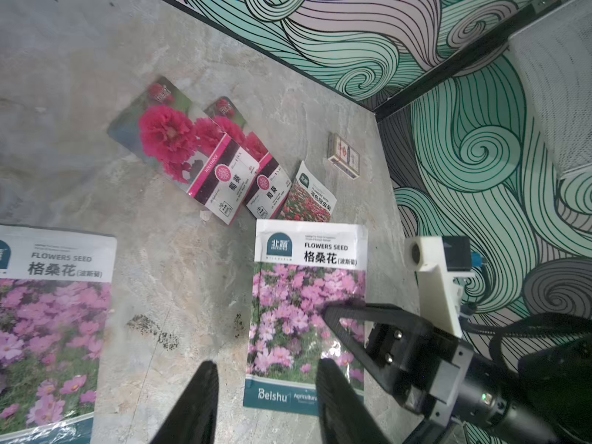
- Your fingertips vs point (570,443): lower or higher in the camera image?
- higher
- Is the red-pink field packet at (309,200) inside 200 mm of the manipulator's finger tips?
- no
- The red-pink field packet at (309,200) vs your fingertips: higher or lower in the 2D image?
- higher
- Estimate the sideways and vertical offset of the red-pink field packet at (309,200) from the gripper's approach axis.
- 77 mm right / 80 mm down
